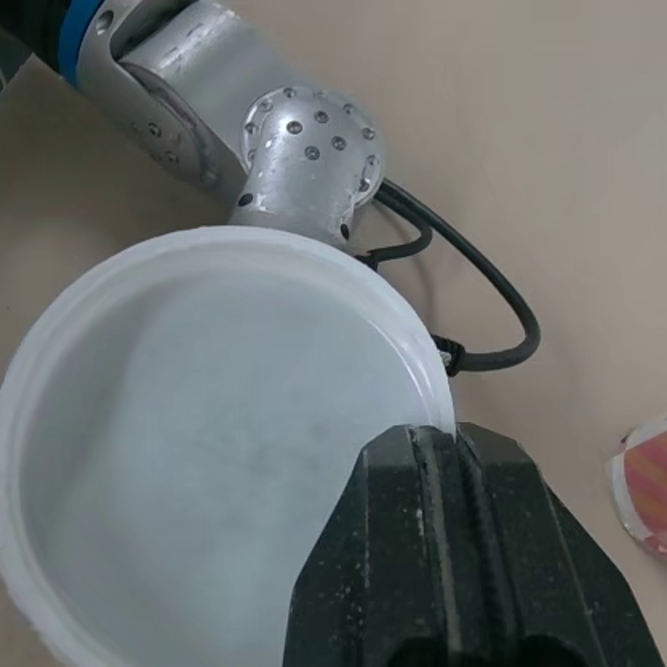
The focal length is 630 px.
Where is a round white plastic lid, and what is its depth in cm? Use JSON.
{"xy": [192, 400], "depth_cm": 10.5}
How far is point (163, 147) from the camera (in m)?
0.25
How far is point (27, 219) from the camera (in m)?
0.25
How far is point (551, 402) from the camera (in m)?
0.30
